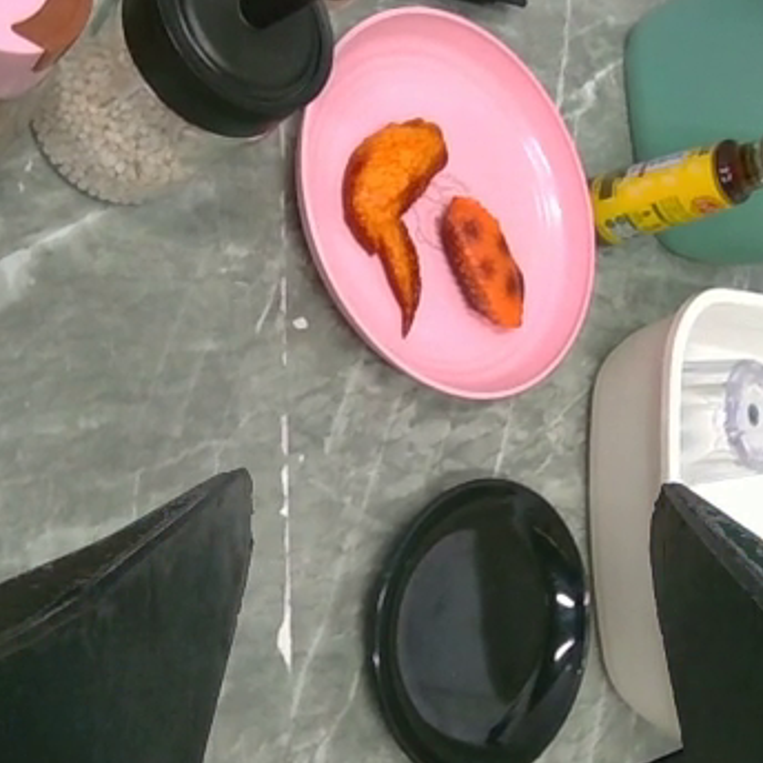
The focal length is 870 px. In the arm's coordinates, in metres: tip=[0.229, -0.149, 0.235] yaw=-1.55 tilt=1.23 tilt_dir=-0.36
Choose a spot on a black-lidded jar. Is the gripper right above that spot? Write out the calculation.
Black-lidded jar: pixel (209, 47)
Going straight down, the gripper lands at: (17, 520)
Error right in the image ≈ 0.004 m
Error up in the image ≈ 0.137 m
Image right, in the arm's axes = (cos(yaw), sin(yaw)) = (cos(-1.55), sin(-1.55)) = (0.021, -1.000)
Image up, in the arm's axes = (-sin(yaw), cos(yaw)) = (1.000, 0.021)
Move = error right × image right + error up × image up = 0.004 × (0.021, -1.000) + 0.137 × (1.000, 0.021) = (0.137, -0.001) m
Goal = tip + move = (0.229, -0.149) + (0.137, -0.001) = (0.366, -0.150) m
Length of the move = √(0.137² + (-0.001)²) = 0.137 m
Lined up (within 0.02 m)? 0.137 ≥ 0.02, so no
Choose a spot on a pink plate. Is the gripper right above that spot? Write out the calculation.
Pink plate: pixel (411, 63)
Going straight down, the gripper lands at: (17, 520)
Error right in the image ≈ 0.158 m
Error up in the image ≈ 0.238 m
Image right, in the arm's axes = (cos(yaw), sin(yaw)) = (cos(-1.55), sin(-1.55)) = (0.021, -1.000)
Image up, in the arm's axes = (-sin(yaw), cos(yaw)) = (1.000, 0.021)
Move = error right × image right + error up × image up = 0.158 × (0.021, -1.000) + 0.238 × (1.000, 0.021) = (0.241, -0.153) m
Goal = tip + move = (0.229, -0.149) + (0.241, -0.153) = (0.470, -0.302) m
Length of the move = √(0.241² + (-0.153)²) = 0.285 m
Lined up (within 0.02 m)? 0.285 ≥ 0.02, so no
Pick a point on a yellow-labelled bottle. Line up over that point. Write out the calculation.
Yellow-labelled bottle: pixel (682, 187)
Going straight down, the gripper lands at: (17, 520)
Error right in the image ≈ 0.298 m
Error up in the image ≈ 0.194 m
Image right, in the arm's axes = (cos(yaw), sin(yaw)) = (cos(-1.55), sin(-1.55)) = (0.021, -1.000)
Image up, in the arm's axes = (-sin(yaw), cos(yaw)) = (1.000, 0.021)
Move = error right × image right + error up × image up = 0.298 × (0.021, -1.000) + 0.194 × (1.000, 0.021) = (0.200, -0.294) m
Goal = tip + move = (0.229, -0.149) + (0.200, -0.294) = (0.429, -0.443) m
Length of the move = √(0.200² + (-0.294)²) = 0.356 m
Lined up before moving (within 0.02 m)? 0.356 ≥ 0.02, so no
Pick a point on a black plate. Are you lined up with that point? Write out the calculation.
Black plate: pixel (480, 597)
Going straight down, the gripper lands at: (17, 520)
Error right in the image ≈ 0.221 m
Error up in the image ≈ -0.032 m
Image right, in the arm's axes = (cos(yaw), sin(yaw)) = (cos(-1.55), sin(-1.55)) = (0.021, -1.000)
Image up, in the arm's axes = (-sin(yaw), cos(yaw)) = (1.000, 0.021)
Move = error right × image right + error up × image up = 0.221 × (0.021, -1.000) + (-0.032) × (1.000, 0.021) = (-0.027, -0.222) m
Goal = tip + move = (0.229, -0.149) + (-0.027, -0.222) = (0.202, -0.371) m
Length of the move = √((-0.027)² + (-0.222)²) = 0.224 m
Lined up (within 0.02 m)? 0.224 ≥ 0.02, so no
